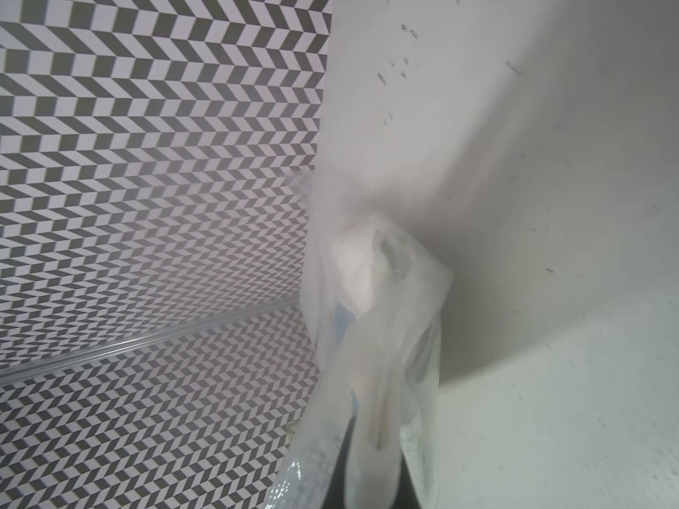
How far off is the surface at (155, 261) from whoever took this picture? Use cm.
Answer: About 60.4 cm
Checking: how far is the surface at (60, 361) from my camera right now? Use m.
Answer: About 0.694 m
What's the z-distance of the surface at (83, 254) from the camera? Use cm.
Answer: About 51.7 cm
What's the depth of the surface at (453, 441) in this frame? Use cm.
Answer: About 27.6 cm
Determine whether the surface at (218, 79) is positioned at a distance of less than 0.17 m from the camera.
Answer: Nope
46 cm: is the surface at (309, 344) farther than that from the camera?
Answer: Yep
